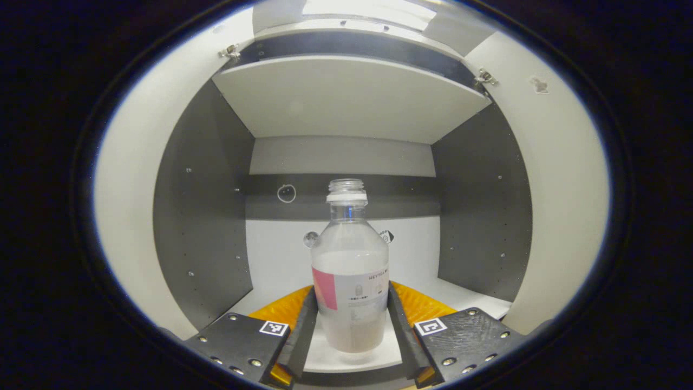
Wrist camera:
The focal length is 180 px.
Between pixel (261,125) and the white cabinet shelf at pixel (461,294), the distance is 65.4 centimeters.
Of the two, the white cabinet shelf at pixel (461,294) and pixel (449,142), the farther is pixel (449,142).
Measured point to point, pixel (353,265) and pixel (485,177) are 34.3 centimeters apart.
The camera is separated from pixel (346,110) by 31.6 centimeters.
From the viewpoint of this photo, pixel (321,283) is 10.8 centimeters away.
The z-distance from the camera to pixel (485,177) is 27.0 centimeters.
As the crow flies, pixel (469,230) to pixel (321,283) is 36.8 centimeters.
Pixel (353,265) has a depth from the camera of 10.1 centimeters.
